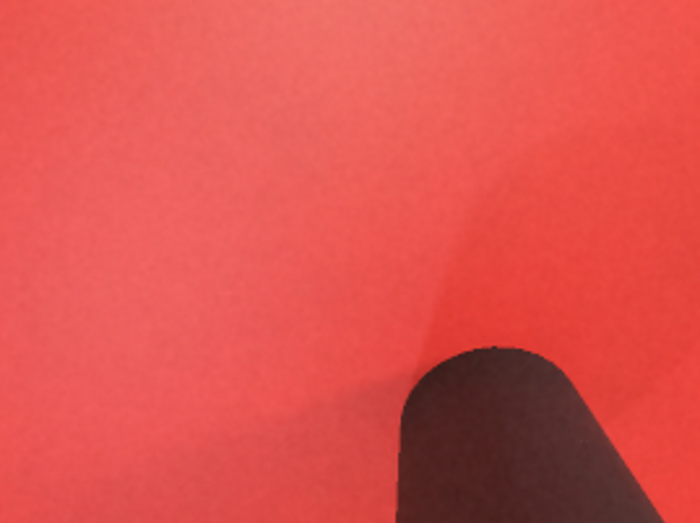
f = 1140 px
Q1. I want to know how far point 378,162 is from the camera.
A) 345mm
B) 88mm
C) 684mm
D) 174mm
A1. A)

Q2. Estimate the camera's range to point 199,217.
A) 186mm
B) 53mm
C) 99mm
D) 350mm
A2. D)

Q3. Say which is more distant from the camera: point 300,123 or point 173,446.
A) point 300,123
B) point 173,446
A3. B)

